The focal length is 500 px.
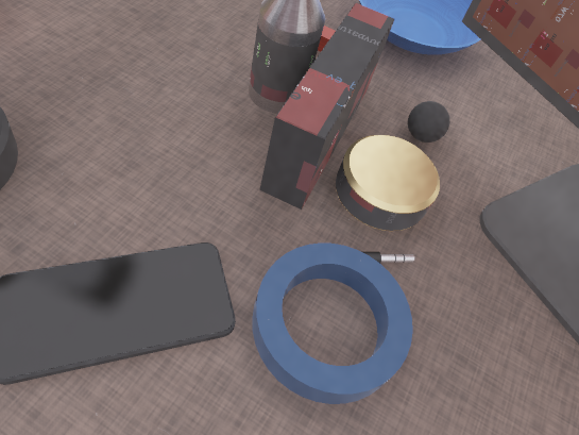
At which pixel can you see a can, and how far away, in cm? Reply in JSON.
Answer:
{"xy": [387, 182], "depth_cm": 41.6}

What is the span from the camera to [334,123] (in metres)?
0.367

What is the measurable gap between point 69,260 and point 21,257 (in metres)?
0.033

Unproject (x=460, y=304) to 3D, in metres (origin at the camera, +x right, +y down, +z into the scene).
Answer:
(0.136, 0.069, 0.403)

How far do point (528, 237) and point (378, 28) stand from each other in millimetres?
226

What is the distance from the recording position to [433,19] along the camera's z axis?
0.625 m

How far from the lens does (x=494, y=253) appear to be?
438 mm

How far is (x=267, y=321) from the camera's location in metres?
0.340

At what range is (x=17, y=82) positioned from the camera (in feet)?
1.484

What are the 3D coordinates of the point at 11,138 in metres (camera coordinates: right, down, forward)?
(-0.216, -0.061, 0.387)

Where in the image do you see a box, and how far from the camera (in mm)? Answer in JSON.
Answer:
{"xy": [323, 105], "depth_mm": 375}

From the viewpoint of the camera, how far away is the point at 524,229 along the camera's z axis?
0.447 meters

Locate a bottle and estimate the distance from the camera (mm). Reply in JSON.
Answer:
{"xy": [286, 35], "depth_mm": 417}

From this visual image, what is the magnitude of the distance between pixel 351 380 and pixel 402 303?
7.1 centimetres

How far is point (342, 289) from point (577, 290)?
19.8cm

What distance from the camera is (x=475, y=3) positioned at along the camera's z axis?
468mm

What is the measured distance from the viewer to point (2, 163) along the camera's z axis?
374 millimetres
